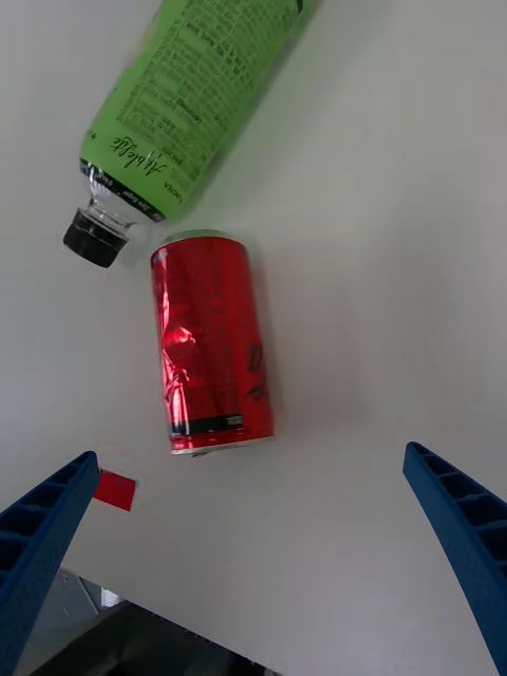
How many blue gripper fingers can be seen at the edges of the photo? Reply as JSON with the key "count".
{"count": 2}
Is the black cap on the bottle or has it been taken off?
The black cap is on the bottle.
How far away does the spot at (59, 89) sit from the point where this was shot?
32 centimeters.
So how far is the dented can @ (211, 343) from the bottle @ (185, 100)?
13 centimeters.
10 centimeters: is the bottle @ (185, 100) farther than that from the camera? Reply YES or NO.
YES.
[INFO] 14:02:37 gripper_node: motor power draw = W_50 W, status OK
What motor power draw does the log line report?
W_50 W
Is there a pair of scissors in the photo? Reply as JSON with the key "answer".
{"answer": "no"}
